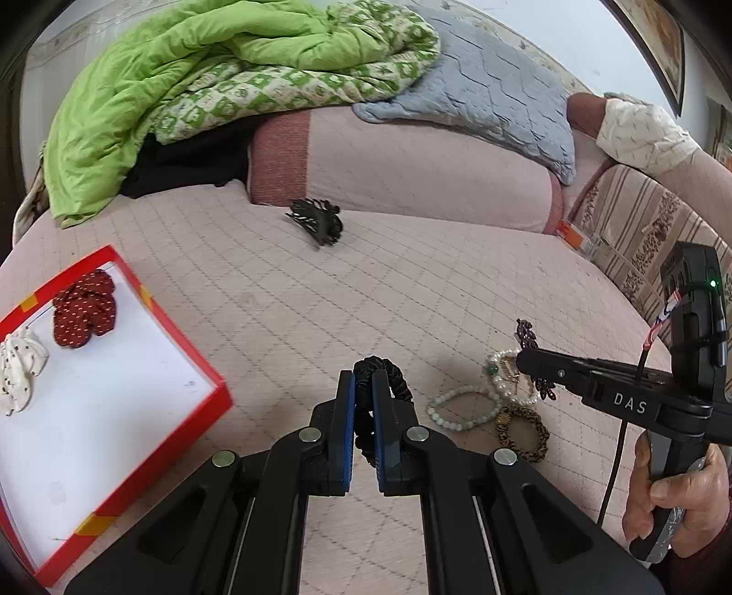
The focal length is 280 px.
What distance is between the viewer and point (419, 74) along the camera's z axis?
1.280 ft

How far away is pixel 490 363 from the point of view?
256mm

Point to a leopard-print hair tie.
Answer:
(525, 432)

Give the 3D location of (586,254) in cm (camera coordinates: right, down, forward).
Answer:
(61.7, -14.4, 58.9)

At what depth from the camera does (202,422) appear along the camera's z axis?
0.144m

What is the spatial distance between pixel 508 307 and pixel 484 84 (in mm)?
501

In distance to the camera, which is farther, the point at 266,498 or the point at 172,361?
the point at 172,361

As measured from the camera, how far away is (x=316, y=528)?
12.8 cm

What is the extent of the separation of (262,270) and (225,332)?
96 millimetres

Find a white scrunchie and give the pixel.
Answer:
[18,366]

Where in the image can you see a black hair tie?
(364, 376)

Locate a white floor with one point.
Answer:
(114, 412)

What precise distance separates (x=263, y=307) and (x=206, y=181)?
33.3 cm

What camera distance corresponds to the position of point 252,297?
261mm

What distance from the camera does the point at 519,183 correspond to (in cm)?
54.8

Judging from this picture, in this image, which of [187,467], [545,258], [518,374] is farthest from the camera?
[545,258]

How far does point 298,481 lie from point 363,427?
4.9cm

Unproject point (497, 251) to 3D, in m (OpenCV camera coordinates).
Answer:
(0.242, -0.100, 0.462)

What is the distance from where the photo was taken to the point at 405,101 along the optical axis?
16.04 inches

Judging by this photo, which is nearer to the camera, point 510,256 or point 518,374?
point 518,374

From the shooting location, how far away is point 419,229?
452mm

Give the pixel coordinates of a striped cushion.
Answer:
(641, 229)

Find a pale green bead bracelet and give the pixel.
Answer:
(458, 407)
